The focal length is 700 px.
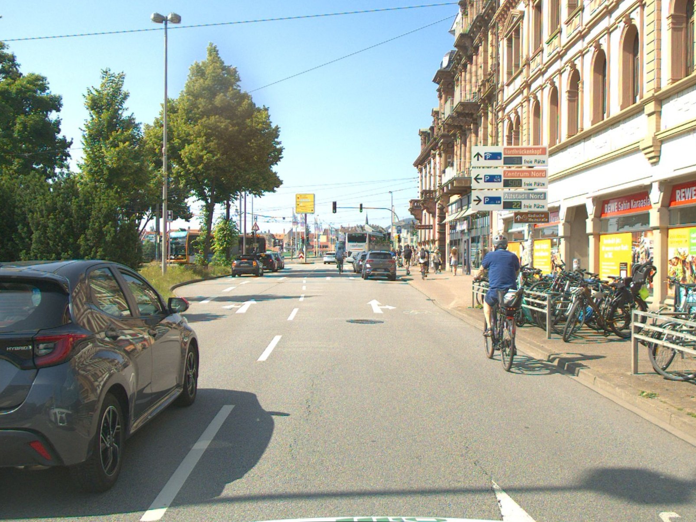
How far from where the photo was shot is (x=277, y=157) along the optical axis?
4512cm

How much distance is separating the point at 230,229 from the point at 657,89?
3986cm

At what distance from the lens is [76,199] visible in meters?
15.9

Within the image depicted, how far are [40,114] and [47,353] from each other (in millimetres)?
47055

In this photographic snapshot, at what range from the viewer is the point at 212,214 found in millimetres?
44622

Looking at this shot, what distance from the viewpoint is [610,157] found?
20.9 m

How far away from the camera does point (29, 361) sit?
3.88m

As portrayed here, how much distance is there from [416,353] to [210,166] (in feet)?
106

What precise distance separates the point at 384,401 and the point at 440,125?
48268 millimetres

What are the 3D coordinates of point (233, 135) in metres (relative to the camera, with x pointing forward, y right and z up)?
(44.04, -7.14, 7.48)

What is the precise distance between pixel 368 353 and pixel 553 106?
19.6 metres

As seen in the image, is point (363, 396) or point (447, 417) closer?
point (447, 417)

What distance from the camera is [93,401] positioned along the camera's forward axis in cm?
446

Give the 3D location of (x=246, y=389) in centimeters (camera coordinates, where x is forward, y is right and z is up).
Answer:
(773, -111, -135)

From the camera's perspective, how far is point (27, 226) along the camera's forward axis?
52.0ft

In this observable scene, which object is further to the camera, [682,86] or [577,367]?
[682,86]

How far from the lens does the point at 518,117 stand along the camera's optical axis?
3213cm

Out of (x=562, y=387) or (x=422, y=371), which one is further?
(x=422, y=371)

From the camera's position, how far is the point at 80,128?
22.6m

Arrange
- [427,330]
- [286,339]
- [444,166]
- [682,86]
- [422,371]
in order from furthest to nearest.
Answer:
[444,166] → [682,86] → [427,330] → [286,339] → [422,371]

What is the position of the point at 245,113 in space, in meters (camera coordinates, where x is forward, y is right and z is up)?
(42.74, -6.23, 8.56)

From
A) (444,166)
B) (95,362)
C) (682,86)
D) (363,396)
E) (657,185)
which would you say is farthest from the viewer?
(444,166)

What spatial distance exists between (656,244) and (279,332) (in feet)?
35.3
